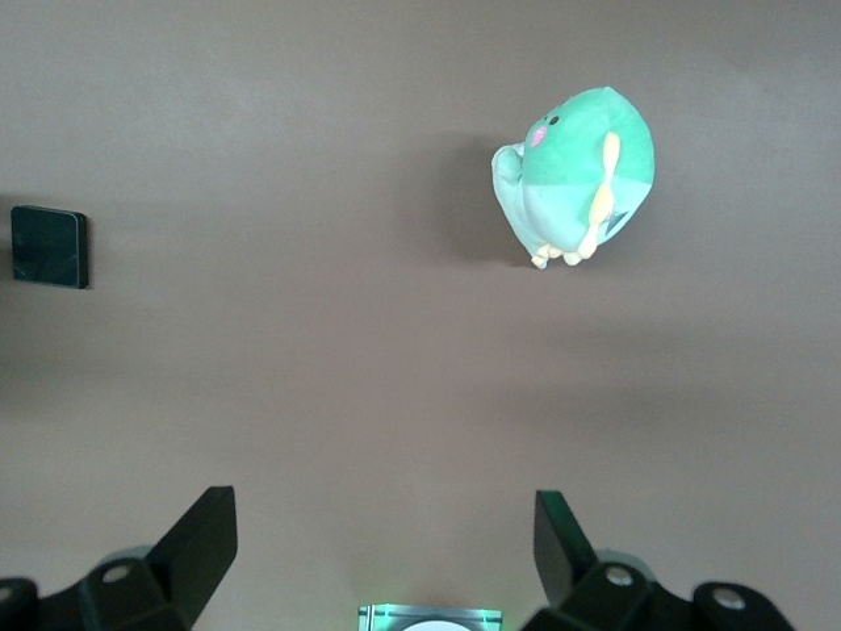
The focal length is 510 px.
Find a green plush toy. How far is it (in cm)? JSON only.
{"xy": [570, 184], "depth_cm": 38.8}
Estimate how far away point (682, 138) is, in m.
0.54
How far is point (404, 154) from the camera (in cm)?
54.8
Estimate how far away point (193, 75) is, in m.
0.53
